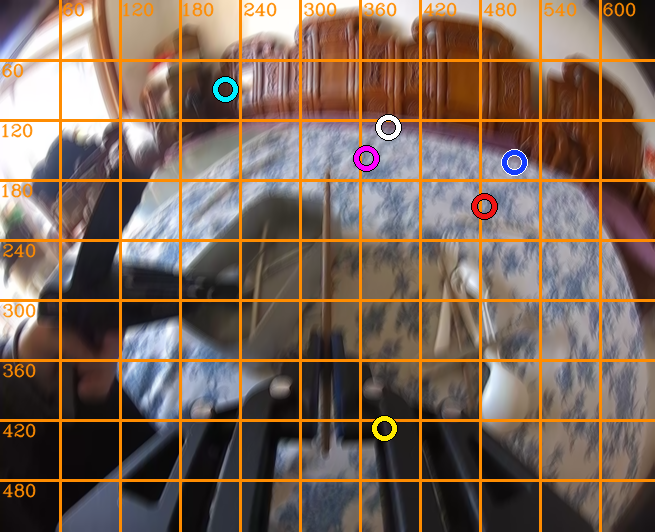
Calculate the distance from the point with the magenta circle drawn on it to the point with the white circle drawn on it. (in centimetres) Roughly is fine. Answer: 67 cm
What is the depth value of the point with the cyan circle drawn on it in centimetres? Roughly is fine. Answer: 144 cm
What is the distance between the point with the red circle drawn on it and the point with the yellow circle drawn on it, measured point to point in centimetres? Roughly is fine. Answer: 41 cm
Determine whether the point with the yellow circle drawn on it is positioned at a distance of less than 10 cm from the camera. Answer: yes
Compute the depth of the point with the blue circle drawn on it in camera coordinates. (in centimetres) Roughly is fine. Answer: 47 cm
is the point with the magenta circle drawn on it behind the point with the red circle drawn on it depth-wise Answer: yes
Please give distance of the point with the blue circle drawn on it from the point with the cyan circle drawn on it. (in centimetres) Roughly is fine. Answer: 197 cm
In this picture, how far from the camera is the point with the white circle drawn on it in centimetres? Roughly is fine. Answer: 98 cm
